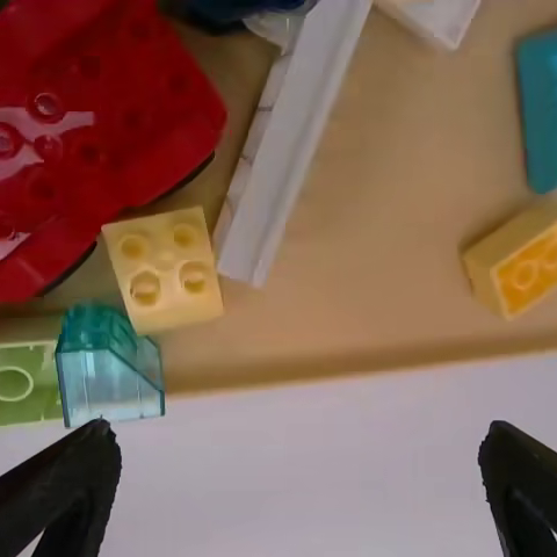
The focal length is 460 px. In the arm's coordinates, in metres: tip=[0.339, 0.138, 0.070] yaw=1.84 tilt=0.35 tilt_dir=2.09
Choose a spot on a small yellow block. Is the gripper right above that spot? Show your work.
Small yellow block: at (163, 260)
Going straight down, the gripper lands at: (225, 304)
Gap right in the picture ≈ -0.020 m
Gap up in the picture ≈ 0.019 m
Picture right, in the arm's axes = (cos(yaw), sin(yaw)) = (cos(1.84), sin(1.84)) = (-0.266, 0.964)
Picture up, in the arm's axes = (-sin(yaw), cos(yaw)) = (-0.964, -0.266)
Move = gap right * picture right + gap up * picture up = -0.020 * (-0.266, 0.964) + 0.019 * (-0.964, -0.266) = (-0.013, -0.024) m
Target = tip + move = (0.339, 0.138) + (-0.013, -0.024) = (0.326, 0.114) m
Distance to move = sqrt((-0.013)^2 + (-0.024)^2) = 0.027 m
Lined up (within 0.02 m)? 0.027 >= 0.02, so no
